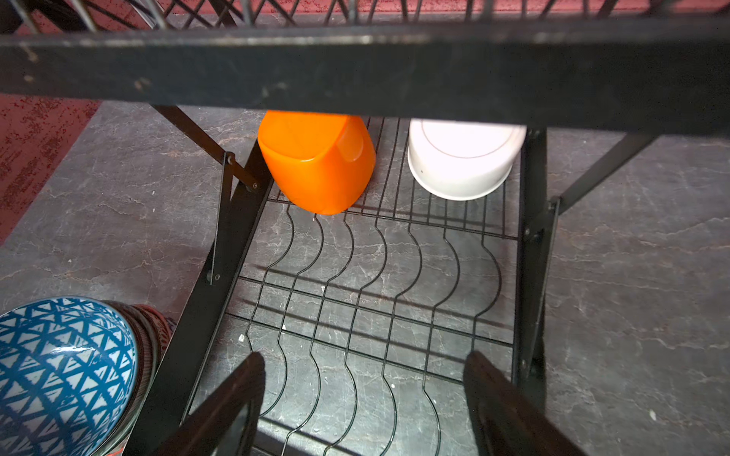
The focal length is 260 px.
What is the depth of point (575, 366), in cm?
22.0
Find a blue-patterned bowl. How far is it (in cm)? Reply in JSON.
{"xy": [67, 339], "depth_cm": 18.5}
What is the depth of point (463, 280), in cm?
23.9
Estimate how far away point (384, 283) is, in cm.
25.3
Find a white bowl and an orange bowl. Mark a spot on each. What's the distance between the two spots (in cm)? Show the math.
White bowl: pixel (462, 155), depth ≈ 22.1 cm
Orange bowl: pixel (318, 151), depth ≈ 22.2 cm
Difference across the image ≈ 12.5 cm
Depth difference = 22.2 - 22.1 = 0.1 cm
Straight-line distance = √(difference across the image² + depth difference²) = √(12.5² + 0.1²) = 12.5 cm
